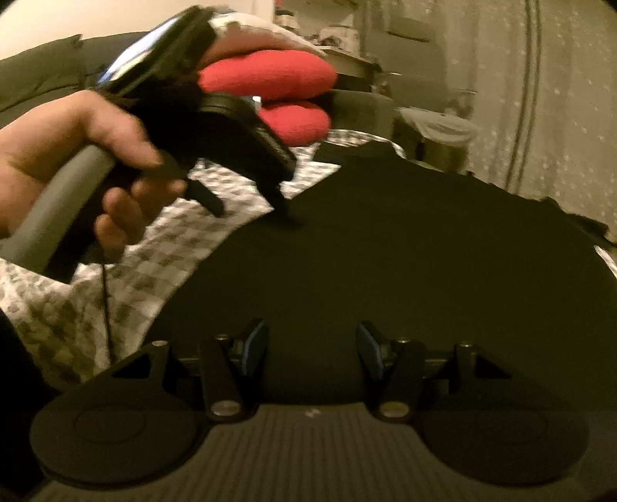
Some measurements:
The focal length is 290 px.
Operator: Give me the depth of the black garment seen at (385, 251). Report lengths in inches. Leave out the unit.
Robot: 8.6
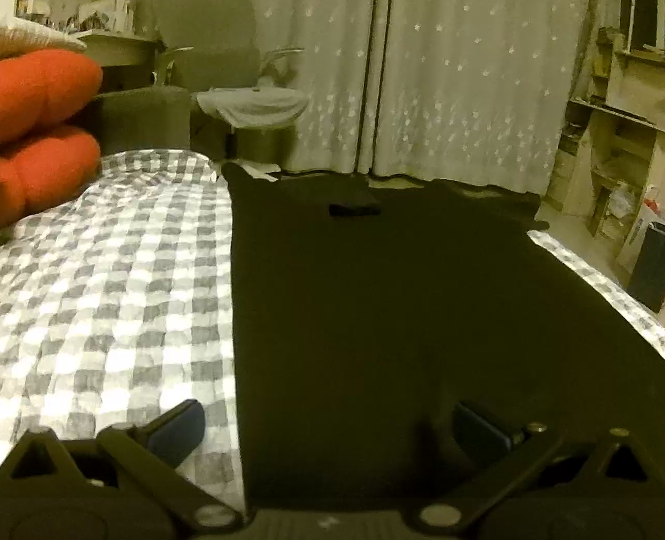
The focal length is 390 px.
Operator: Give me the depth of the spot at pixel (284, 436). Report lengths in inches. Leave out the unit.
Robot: 6.4
